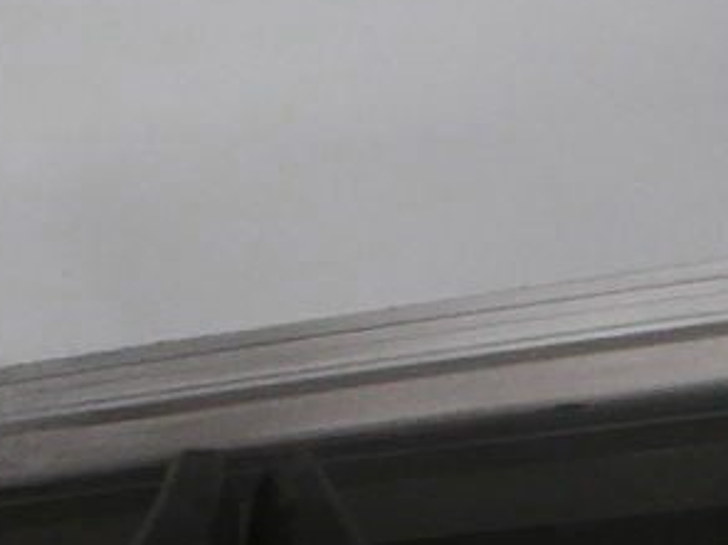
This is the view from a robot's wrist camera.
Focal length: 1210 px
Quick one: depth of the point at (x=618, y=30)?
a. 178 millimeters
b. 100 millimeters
a. 178 millimeters
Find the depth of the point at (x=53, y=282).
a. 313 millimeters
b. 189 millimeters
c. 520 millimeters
b. 189 millimeters
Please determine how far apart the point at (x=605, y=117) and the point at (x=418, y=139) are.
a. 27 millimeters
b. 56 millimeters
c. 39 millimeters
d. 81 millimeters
a. 27 millimeters
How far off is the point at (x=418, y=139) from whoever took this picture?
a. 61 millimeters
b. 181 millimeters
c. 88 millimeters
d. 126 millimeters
b. 181 millimeters
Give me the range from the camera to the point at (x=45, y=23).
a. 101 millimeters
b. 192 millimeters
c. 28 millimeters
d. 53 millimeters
b. 192 millimeters
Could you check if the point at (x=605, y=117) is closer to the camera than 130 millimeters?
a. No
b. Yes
a. No
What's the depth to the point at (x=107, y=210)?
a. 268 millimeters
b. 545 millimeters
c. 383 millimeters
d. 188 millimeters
d. 188 millimeters
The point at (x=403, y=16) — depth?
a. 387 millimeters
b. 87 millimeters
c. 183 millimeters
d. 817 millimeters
c. 183 millimeters
